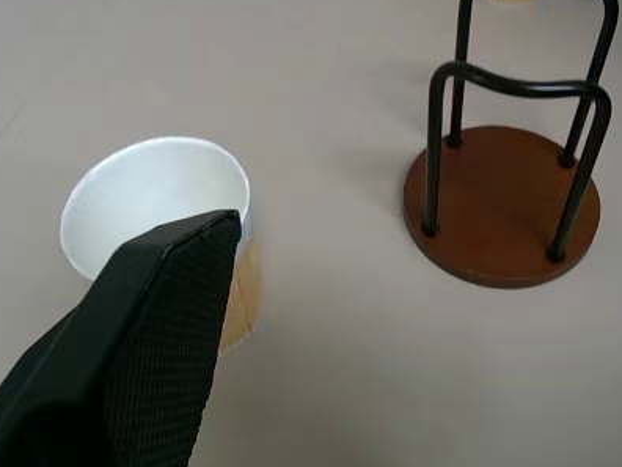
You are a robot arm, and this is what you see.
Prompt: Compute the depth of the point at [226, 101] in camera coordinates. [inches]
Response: 15.8 in

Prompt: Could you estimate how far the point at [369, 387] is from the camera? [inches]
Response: 11.3 in

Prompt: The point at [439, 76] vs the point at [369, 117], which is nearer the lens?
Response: the point at [439, 76]

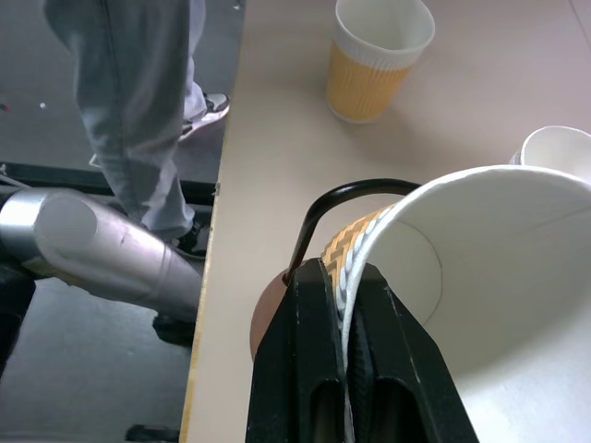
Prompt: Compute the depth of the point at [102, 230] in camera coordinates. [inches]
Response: 14.1 in

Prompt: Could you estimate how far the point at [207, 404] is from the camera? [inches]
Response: 8.8 in

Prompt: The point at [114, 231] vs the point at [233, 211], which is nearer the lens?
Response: the point at [233, 211]

